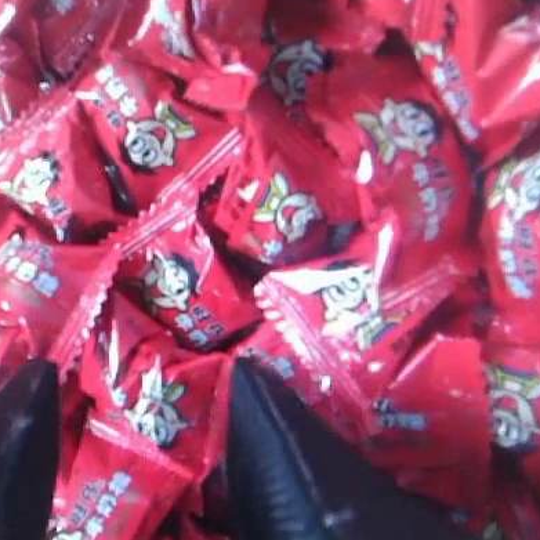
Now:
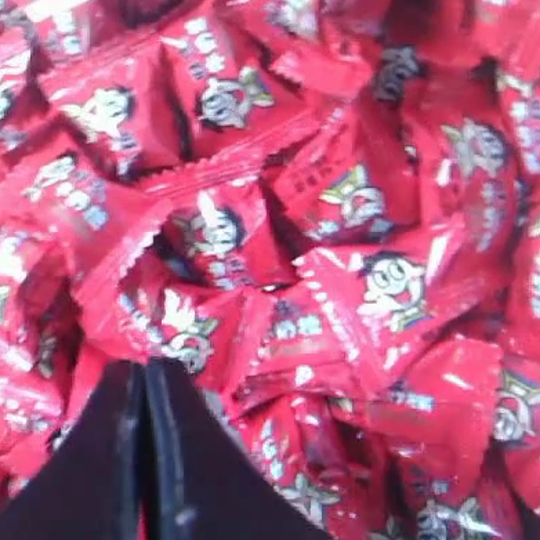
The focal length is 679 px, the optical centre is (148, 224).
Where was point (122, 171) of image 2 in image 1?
[61, 237]
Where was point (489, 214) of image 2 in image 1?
[429, 197]
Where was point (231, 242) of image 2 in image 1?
[186, 289]
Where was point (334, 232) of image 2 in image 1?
[281, 251]
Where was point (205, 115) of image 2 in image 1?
[133, 161]
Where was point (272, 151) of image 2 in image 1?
[209, 181]
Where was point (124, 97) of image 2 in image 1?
[49, 162]
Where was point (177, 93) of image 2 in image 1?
[103, 145]
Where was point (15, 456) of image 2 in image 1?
out of view
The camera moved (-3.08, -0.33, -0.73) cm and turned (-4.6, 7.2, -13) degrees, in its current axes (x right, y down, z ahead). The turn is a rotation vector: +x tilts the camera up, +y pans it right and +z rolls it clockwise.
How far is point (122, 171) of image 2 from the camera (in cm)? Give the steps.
Same point in image 1: (61, 237)
Lens distortion: small
With the camera's turn undone = (61, 237) rotated by (4.6, -7.2, 13) degrees = (-22, 152)
Disparity in x = -22 - 122 = -144 px
Pixels from centre = -22 - 148 = -170 px
Depth = (focal length × move right - pixels from centre × move ahead) / disparity = (679 × (-3.08) - (-170) × (-0.73)) / (-144) = (-2091.32 - 124.1) / (-144) = -2215.42 / (-144) = 15.4 cm
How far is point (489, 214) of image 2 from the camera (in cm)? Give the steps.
Same point in image 1: (429, 197)
Lens distortion: small
With the camera's turn undone = (429, 197) rotated by (4.6, -7.2, 13) degrees = (340, 197)
Disparity in x = 340 - 489 = -149 px
Pixels from centre = 340 - 148 = 192 px
Depth = (focal length × move right - pixels from centre × move ahead) / disparity = (679 × (-3.08) - 192 × (-0.73)) / (-149) = (-2091.32 - (-140.16)) / (-149) = -1951.16 / (-149) = 13.1 cm
